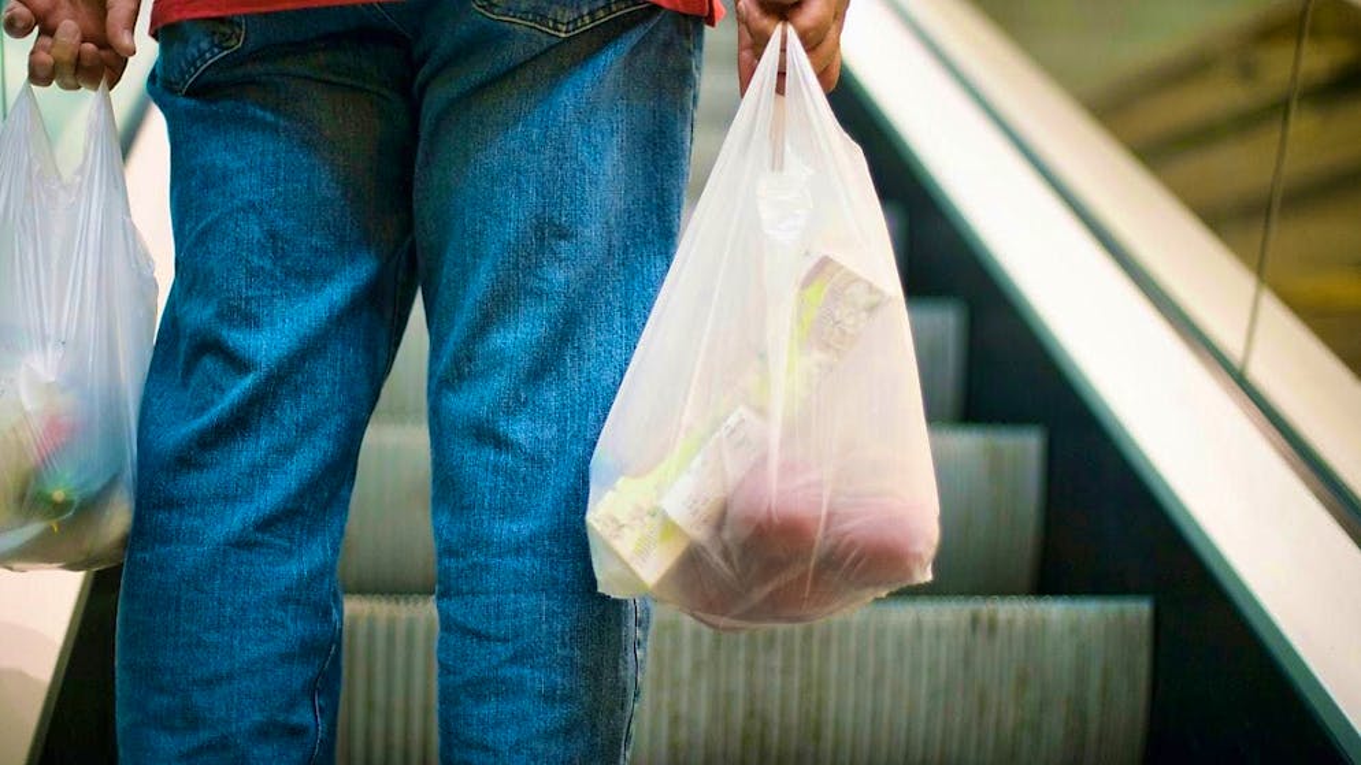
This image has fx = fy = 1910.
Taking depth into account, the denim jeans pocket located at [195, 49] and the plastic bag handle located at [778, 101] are 1.5 feet apart.
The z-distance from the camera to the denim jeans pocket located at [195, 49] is 4.9 feet.
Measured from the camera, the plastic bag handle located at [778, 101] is 5.2 feet away.
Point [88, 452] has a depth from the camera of 5.1 feet.
